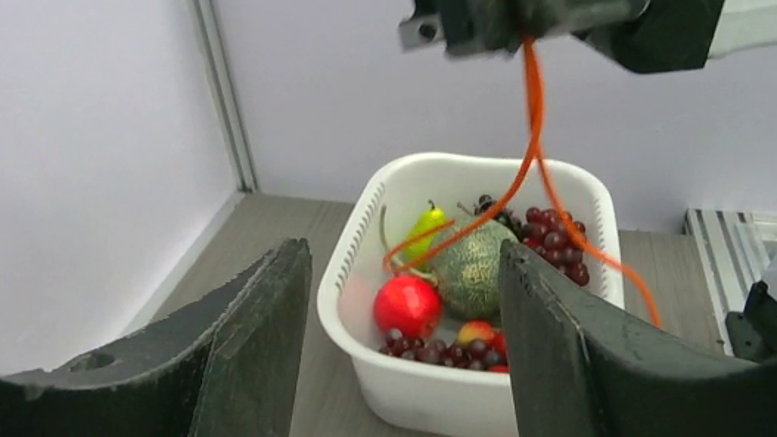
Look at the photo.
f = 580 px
Q1. how far ahead along the gripper direction is the fruit basket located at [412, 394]
Answer in inches.
A1. 4.3

